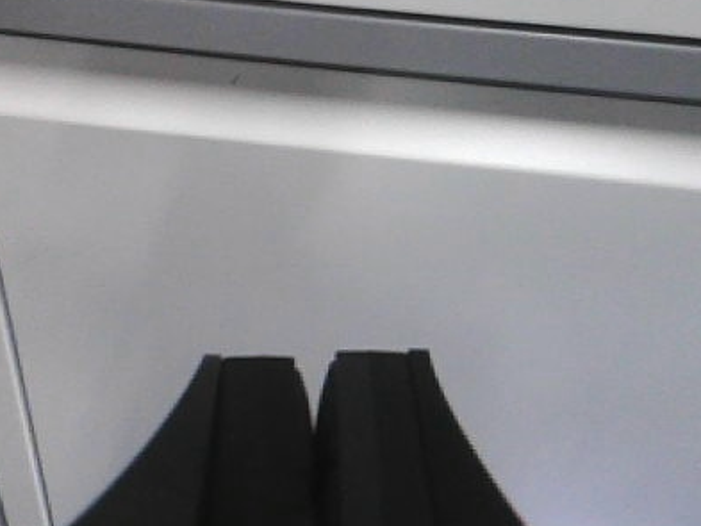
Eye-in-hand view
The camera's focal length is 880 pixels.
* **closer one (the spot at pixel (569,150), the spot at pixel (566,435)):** spot at pixel (569,150)
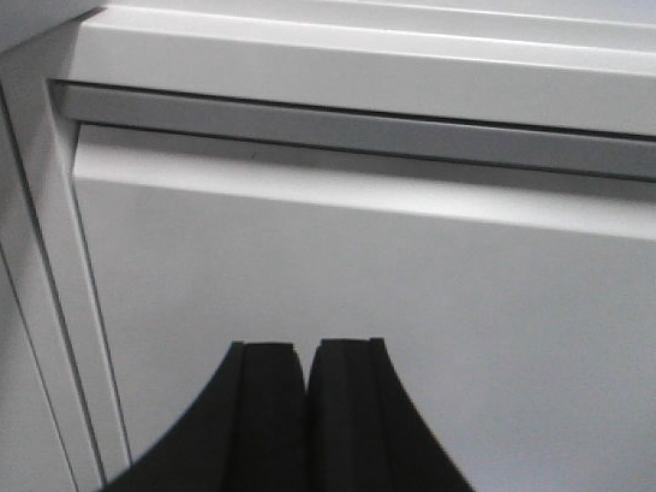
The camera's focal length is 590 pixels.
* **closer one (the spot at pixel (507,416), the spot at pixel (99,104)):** spot at pixel (99,104)
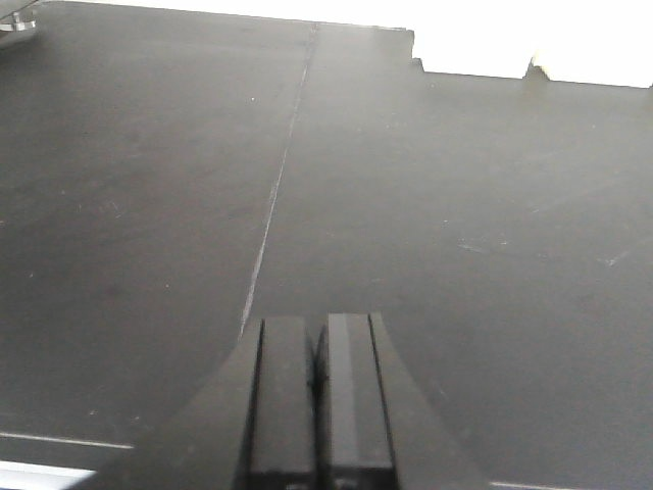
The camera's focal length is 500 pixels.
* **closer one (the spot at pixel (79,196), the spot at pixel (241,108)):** spot at pixel (79,196)
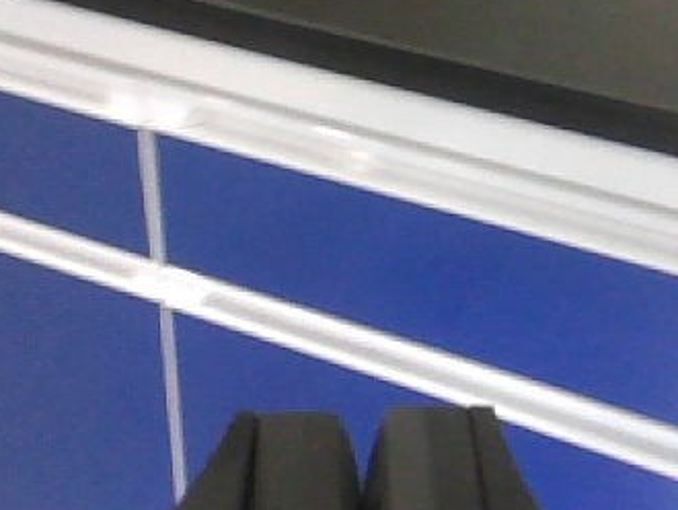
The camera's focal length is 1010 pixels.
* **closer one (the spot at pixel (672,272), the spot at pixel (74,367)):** spot at pixel (672,272)
